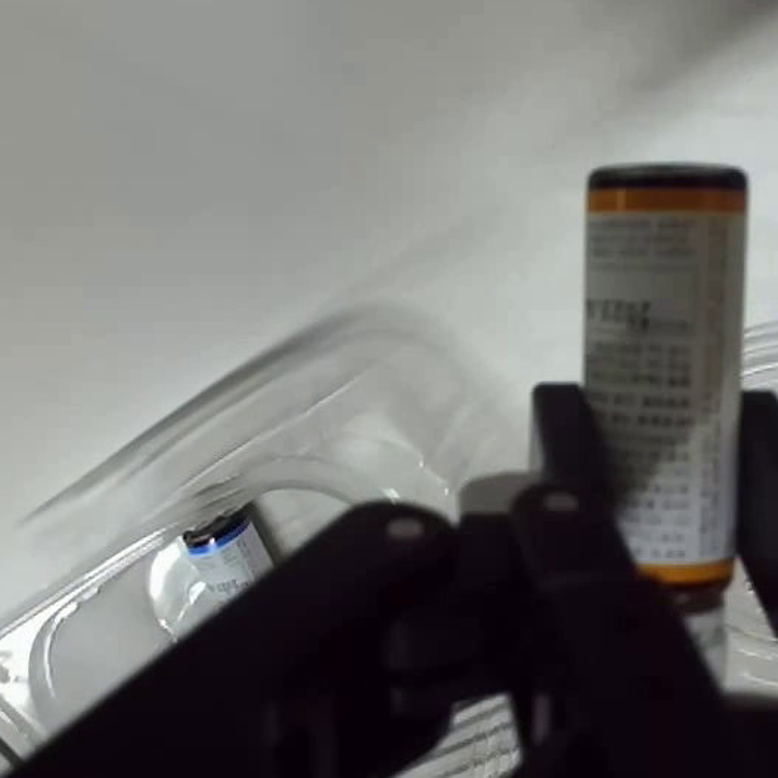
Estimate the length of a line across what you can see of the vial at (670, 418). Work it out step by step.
Physical size: about 2.0 cm
Edge pixels: (597, 417), (739, 420)
Size in pixels = sqrt((739 - 597)^2 + (420 - 417)^2) = 142 px
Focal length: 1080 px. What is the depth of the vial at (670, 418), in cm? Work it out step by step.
Distance = focal length * physical size / size in pixels = 1080 * 2.0 / 142 = 15.2 cm
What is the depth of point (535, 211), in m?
0.32
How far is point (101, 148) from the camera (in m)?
0.35
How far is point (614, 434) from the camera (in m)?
0.15
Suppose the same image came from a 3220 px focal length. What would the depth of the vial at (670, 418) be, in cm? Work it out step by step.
Distance = focal length * physical size / size in pixels = 3220 * 2.0 / 142 = 45.4 cm
